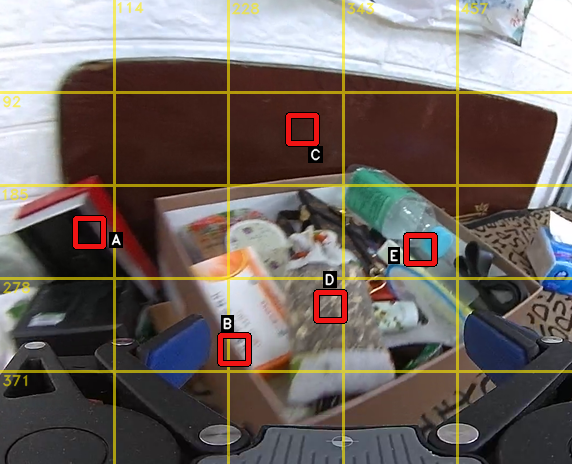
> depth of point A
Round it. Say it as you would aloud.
Thirty-three centimetres
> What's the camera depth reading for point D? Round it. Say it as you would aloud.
Twenty-seven centimetres
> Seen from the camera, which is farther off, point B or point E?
Point E
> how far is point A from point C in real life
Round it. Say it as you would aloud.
Twenty-five centimetres
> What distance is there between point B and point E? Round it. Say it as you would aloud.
Twenty-four centimetres
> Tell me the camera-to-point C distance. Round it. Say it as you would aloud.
Forty-four centimetres
